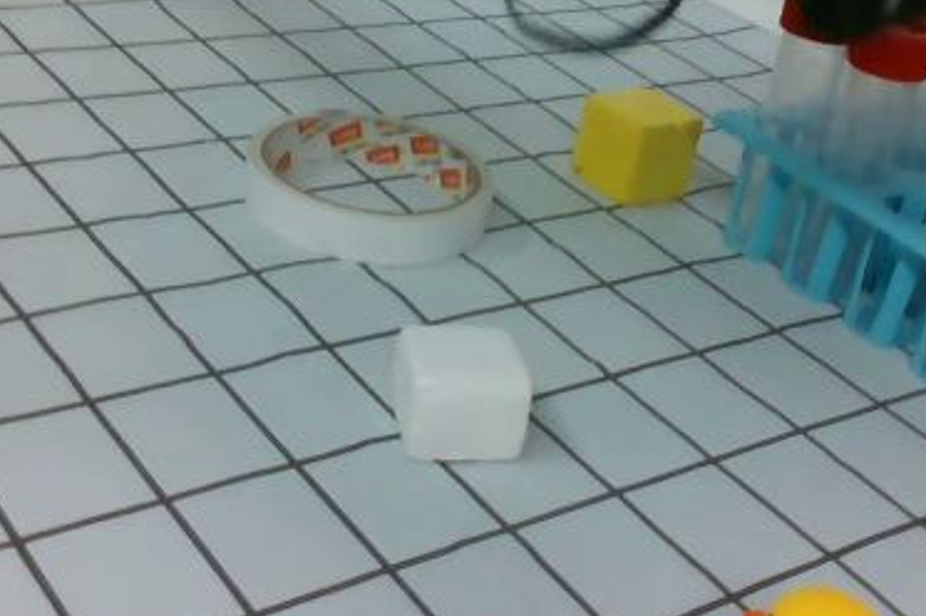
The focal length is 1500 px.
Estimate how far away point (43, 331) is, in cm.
45.7
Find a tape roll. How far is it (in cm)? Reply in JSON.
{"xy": [301, 160], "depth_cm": 59.0}
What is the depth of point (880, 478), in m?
0.452
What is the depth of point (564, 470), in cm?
43.3
